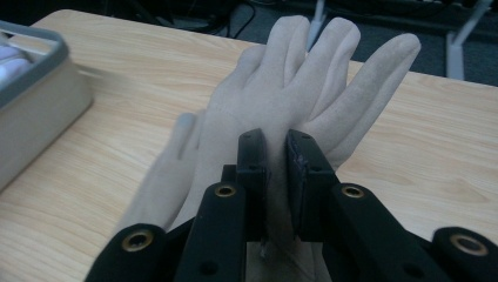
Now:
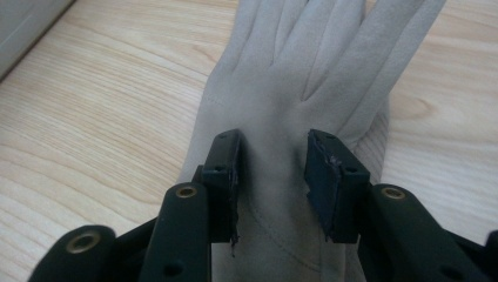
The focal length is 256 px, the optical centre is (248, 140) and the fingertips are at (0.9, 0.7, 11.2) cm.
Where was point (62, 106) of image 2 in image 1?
[66, 184]
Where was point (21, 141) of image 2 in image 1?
[38, 205]
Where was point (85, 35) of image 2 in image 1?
[84, 139]
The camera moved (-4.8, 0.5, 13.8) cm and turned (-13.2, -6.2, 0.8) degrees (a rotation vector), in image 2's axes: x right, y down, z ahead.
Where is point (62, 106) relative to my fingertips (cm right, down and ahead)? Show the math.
Match in image 1: (66, 184)
Lens distortion: small
Without the rotation = (66, 184) rotated by (13.2, 6.2, -0.8) degrees = (107, 126)
Shift in x = 107 - 62 = 45 px
Pixels from centre = 107 - 248 = -141 px
Depth = (focal length * move right - pixels from centre * move ahead) / shift = (256 * (-4.8) - (-141) * 13.8) / 45 = (-1228.8 - (-1945.8)) / 45 = 717 / 45 = 15.9 cm
Right of the camera = (x - centre x) * depth / focal length = (62 - 248) * 15.9 / 256 = -11.6 cm
Down from the camera = (y - centre y) * depth / focal length = (106 - 140) * 15.9 / 256 = -2.1 cm
Offset = (right, down, depth) - fingertips = (-11.6, -2.1, 15.9) - (0.9, 0.7, 11.2) = (-12.5, -2.8, 4.7) cm
Would closing now pinch that exact spot? no
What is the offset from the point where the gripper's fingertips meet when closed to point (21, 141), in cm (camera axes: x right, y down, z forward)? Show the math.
Match in image 1: (38, 205)
Lens distortion: small
Without the rotation = (38, 205) rotated by (13.2, 6.2, -0.8) degrees = (86, 145)
Shift in x = 86 - 21 = 65 px
Pixels from centre = 86 - 248 = -162 px
Depth = (focal length * move right - pixels from centre * move ahead) / shift = (256 * (-4.8) - (-162) * 13.8) / 65 = (-1228.8 - (-2235.6)) / 65 = 1006.8 / 65 = 15.5 cm
Right of the camera ≈ -13.9 cm
Down from the camera ≈ 0.1 cm
Offset = (right, down, depth) - fingertips = (-13.9, 0.1, 15.5) - (0.9, 0.7, 11.2) = (-14.8, -0.6, 4.3) cm
Would closing now pinch that exact spot? no
